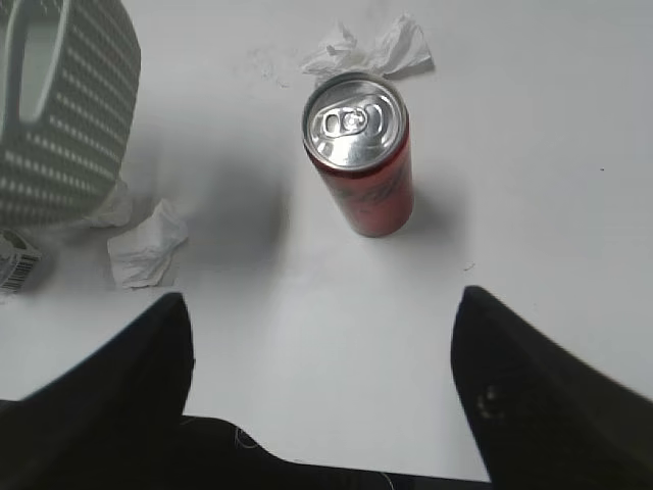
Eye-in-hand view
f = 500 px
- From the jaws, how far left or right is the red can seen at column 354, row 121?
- Right by 1.8 centimetres.
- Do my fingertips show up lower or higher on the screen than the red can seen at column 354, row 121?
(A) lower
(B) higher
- A
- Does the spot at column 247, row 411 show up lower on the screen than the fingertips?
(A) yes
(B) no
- A
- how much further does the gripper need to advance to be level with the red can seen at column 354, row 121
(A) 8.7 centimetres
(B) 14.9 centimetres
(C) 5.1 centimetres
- B
